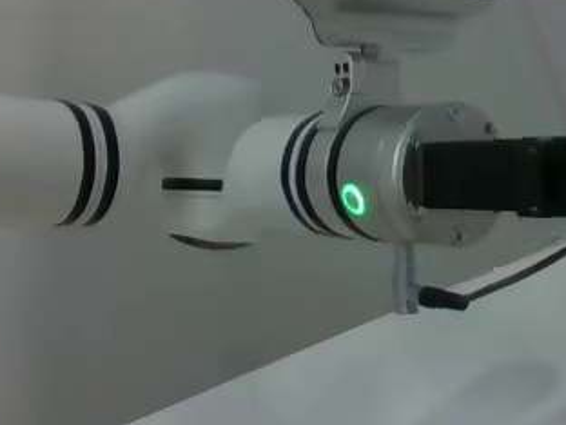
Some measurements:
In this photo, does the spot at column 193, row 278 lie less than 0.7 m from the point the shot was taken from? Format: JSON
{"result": false}
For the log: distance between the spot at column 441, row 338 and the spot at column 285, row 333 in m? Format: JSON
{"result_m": 0.97}
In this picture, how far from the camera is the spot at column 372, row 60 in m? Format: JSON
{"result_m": 0.44}
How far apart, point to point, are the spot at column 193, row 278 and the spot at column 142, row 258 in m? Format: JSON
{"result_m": 0.08}
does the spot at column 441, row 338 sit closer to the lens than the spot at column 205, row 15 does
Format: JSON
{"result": true}
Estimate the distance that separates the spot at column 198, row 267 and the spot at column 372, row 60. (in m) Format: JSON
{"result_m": 1.24}
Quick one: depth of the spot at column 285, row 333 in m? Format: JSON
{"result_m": 1.70}
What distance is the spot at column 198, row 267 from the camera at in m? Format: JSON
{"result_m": 1.66}
